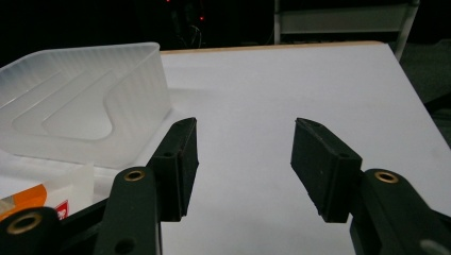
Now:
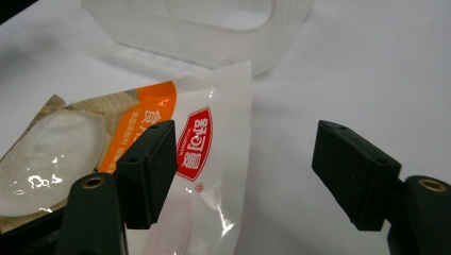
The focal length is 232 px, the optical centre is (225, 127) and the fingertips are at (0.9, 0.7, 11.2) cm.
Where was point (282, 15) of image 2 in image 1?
[127, 124]
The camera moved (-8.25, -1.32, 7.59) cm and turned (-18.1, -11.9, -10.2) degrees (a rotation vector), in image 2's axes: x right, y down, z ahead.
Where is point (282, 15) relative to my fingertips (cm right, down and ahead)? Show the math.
In image 1: (127, 124)
Lens distortion: small
Without the rotation = (127, 124) rotated by (18.1, 11.9, 10.2) degrees = (184, 37)
Shift in x = 184 − 282 = -98 px
Pixels from centre = 184 − 225 = -41 px
Depth = (focal length × move right − pixels from centre × move ahead) / shift = (232 × (-8.25) − (-41) × 7.59) / (-98) = (-1914 − (-311.19)) / (-98) = -1602.81 / (-98) = 16.4 cm
Right of the camera = (x − centre x) × depth / focal length = (282 − 225) × 16.4 / 232 = 4.0 cm
Down from the camera = (y − centre y) × depth / focal length = (15 − 127) × 16.4 / 232 = -7.9 cm
From the fingertips = (right, down, depth) − fingertips = (4.0, -7.9, 16.4) − (0.9, 0.7, 11.2) = (3.1, -8.6, 5.2) cm
Is that point where the fingertips would close? no
